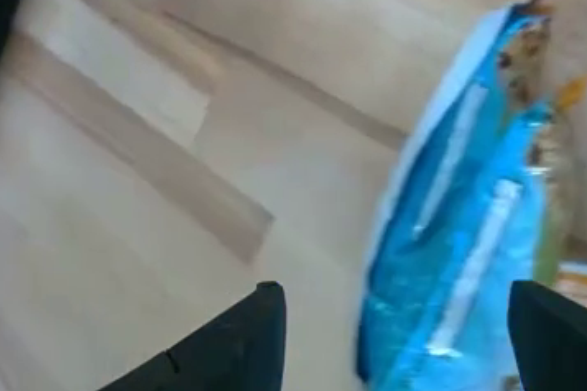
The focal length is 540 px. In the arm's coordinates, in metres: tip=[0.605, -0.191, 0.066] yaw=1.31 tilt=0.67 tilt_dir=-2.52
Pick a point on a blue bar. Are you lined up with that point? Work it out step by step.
Blue bar: pixel (448, 312)
Where the gripper would land if lowered vertically: (453, 298)
Error right in the picture ≈ -0.001 m
Error up in the picture ≈ -0.003 m
Picture right, in the arm's axes = (cos(yaw), sin(yaw)) = (cos(1.31), sin(1.31)) = (0.258, 0.966)
Picture up, in the arm's axes = (-sin(yaw), cos(yaw)) = (-0.966, 0.258)
Move = error right · picture right + error up · picture up = -0.001 · (0.258, 0.966) + (-0.003) · (-0.966, 0.258) = (0.003, -0.002) m
Goal = tip + move = (0.605, -0.191) + (0.003, -0.002) = (0.608, -0.193) m
Distance to move = √(0.003² + (-0.002)²) = 0.004 m
Lined up (within 0.02 m)? 0.004 < 0.02, so yes
